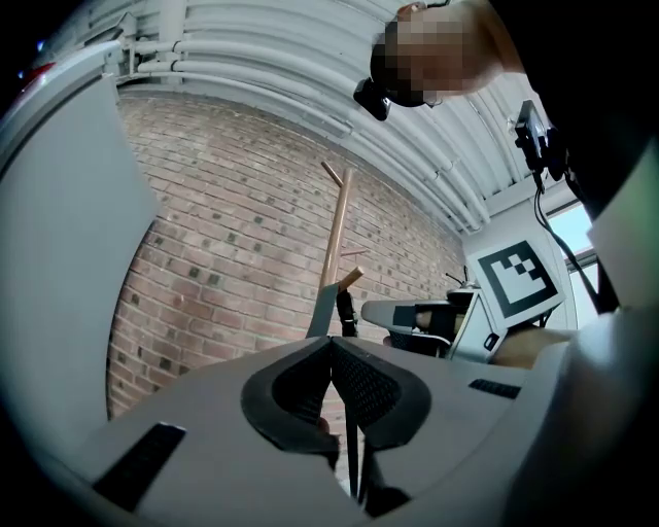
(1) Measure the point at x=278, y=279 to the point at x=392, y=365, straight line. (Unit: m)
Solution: about 0.580 m
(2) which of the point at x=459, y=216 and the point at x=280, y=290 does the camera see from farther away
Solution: the point at x=459, y=216
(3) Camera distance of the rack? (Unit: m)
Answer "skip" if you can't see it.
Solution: about 0.360 m
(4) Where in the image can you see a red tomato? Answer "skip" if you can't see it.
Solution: skip
